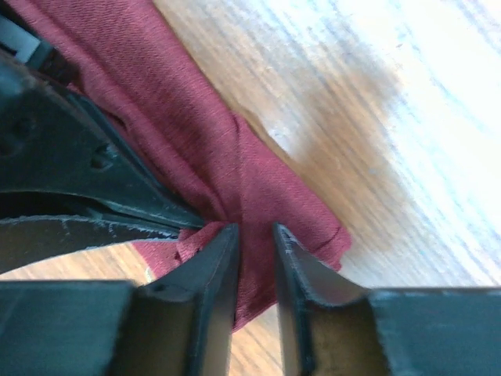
How far away from the fingertips is the napkin at <258, 180>?
around 2.4 centimeters

